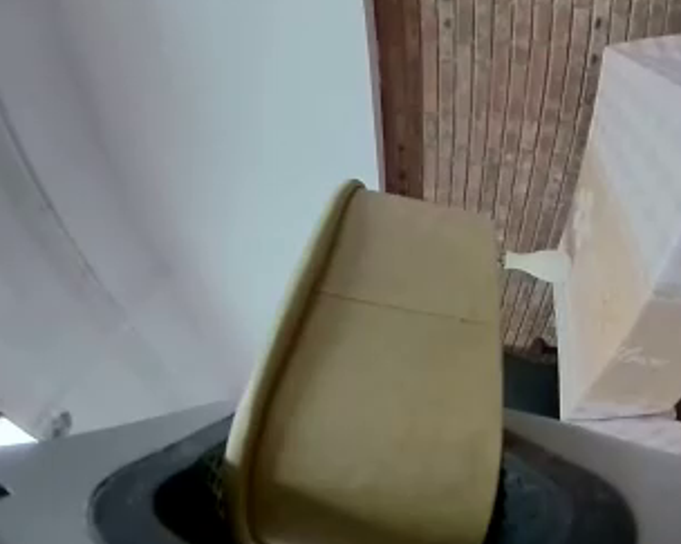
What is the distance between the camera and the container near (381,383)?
The depth is 3.3 inches.
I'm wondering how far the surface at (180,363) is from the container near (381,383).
Roughly 120.4 inches in a straight line.
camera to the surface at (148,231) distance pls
It's 86.9 inches away.
